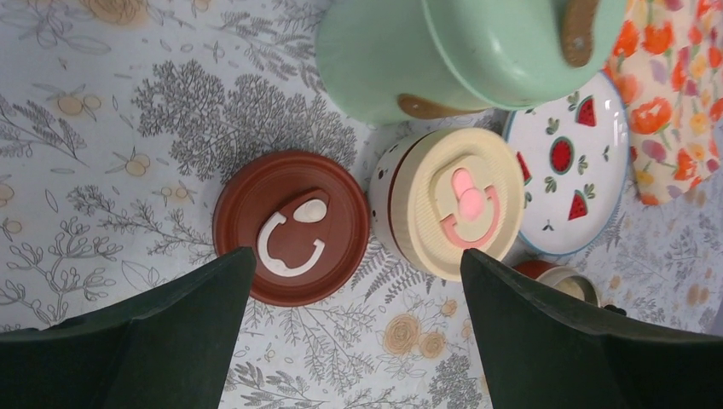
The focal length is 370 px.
Query: If the photo is trimmed a little at a time from the bottom, which of the mint-green cylinder at (x=443, y=60) or the dark red lid at (x=290, y=223) gets cut off first?
Result: The dark red lid.
Query: If a printer prints this photo starting from its top edge, which of the dark red lid at (x=290, y=223) or the mint-green cylinder at (x=443, y=60) gets printed first?
Result: The mint-green cylinder.
Query: If this photo were flipped horizontally, left to right, would the mint-green cylinder at (x=443, y=60) be on the left or right side of the dark red lid at (x=290, y=223)?
Result: Left.
Query: Which way, right or left in the camera view, would the mint-green cylinder at (x=443, y=60) need to slide to close the horizontal gap with the dark red lid at (x=290, y=223)?
Result: Left.
